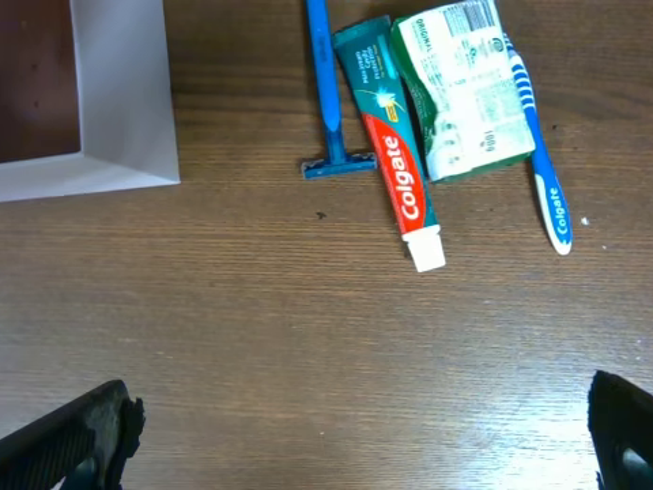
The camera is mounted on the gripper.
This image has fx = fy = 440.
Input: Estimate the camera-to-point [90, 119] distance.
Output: Roughly 178 mm from the viewpoint.
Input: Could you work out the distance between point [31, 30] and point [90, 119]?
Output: That's roughly 151 mm.
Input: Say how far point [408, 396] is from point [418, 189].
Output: Straight line: 121 mm.
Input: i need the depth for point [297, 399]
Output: Roughly 264 mm from the viewpoint.
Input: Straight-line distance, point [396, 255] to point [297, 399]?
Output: About 104 mm apart.
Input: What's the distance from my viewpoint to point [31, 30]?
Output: It's about 273 mm away.
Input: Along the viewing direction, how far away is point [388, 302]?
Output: It's about 259 mm away.
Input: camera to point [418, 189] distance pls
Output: 235 mm, roughly.
